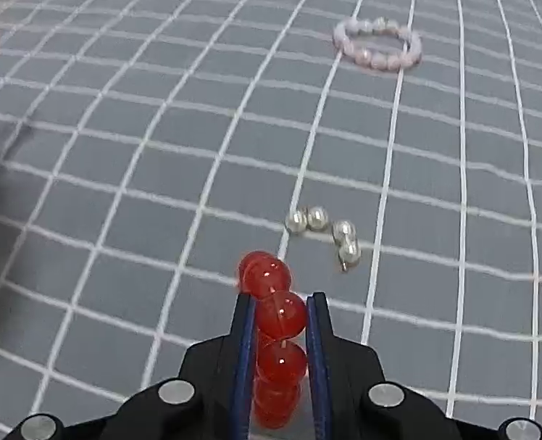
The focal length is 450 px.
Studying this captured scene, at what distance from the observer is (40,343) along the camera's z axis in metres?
0.20

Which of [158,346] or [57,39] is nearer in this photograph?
[158,346]

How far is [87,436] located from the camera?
68 millimetres

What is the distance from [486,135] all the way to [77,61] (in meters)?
0.31

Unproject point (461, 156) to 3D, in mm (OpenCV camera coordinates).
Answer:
(123, -40, 267)

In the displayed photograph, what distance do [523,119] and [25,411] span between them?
0.37m

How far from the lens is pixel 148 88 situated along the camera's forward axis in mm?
293

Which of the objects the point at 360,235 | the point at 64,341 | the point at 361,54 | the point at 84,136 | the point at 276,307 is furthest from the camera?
the point at 361,54

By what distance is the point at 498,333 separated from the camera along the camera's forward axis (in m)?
0.21

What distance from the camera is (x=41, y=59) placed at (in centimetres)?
31.3

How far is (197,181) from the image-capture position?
0.25m

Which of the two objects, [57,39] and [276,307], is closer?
[276,307]

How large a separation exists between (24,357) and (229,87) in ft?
0.70

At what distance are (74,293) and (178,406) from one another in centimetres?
16.9

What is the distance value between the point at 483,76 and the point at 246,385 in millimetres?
329

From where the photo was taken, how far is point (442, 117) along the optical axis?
11.25 inches

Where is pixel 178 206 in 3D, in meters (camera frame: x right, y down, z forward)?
(-0.051, -0.007, 0.243)

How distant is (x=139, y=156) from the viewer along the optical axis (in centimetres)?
25.9

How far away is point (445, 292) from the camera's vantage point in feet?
0.72

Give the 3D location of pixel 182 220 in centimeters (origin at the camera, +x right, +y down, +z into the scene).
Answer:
(-4.8, 0.1, 23.9)

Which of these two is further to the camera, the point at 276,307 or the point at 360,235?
the point at 360,235

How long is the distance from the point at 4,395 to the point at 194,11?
12.76 inches

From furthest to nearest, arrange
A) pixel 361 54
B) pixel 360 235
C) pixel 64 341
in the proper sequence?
pixel 361 54 → pixel 360 235 → pixel 64 341
